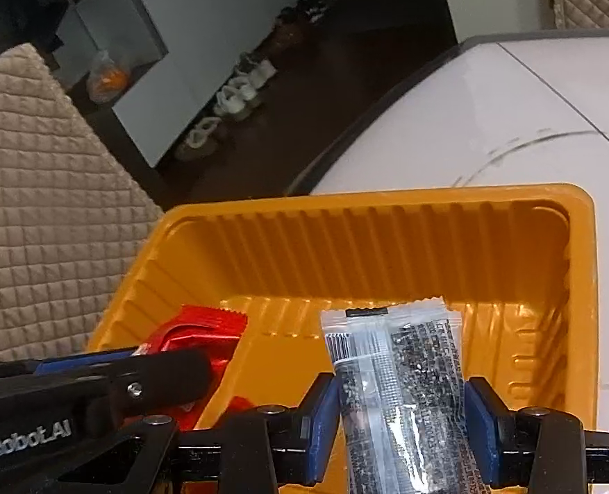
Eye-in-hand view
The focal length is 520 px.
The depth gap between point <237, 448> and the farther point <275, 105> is 2.14 meters.
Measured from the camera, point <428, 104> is 0.45 meters away.
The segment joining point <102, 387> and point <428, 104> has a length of 0.40 meters.
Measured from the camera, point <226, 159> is 2.06 meters away.
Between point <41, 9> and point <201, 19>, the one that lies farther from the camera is point <201, 19>.
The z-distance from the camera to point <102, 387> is 0.12 meters.
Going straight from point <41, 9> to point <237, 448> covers 2.00 meters.
